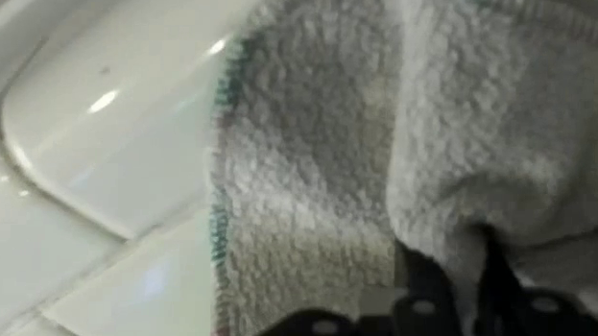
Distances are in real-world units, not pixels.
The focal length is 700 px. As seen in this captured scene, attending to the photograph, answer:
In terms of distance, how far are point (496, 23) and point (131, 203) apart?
90 millimetres

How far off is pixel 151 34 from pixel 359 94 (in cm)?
4.4

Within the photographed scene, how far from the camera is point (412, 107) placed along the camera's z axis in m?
0.140

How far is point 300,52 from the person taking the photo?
0.139 metres

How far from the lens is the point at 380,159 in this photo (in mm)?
153

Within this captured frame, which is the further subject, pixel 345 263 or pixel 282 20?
pixel 345 263

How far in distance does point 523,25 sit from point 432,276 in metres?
0.051

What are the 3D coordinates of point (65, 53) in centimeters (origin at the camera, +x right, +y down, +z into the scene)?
(-4.9, -2.4, 15.2)

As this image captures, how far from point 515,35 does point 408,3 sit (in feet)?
0.069

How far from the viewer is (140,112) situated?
0.150m

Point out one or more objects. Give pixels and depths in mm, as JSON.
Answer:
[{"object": "white towel", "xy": [418, 130], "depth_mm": 141}]

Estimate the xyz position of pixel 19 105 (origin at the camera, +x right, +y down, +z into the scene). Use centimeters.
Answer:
(-6.1, -1.4, 15.6)

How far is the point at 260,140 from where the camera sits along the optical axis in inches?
5.86

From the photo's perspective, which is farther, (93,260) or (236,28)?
(93,260)

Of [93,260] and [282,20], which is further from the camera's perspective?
[93,260]

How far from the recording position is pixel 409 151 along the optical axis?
144mm

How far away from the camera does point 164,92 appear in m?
0.147

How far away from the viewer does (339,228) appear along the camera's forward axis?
16.1cm
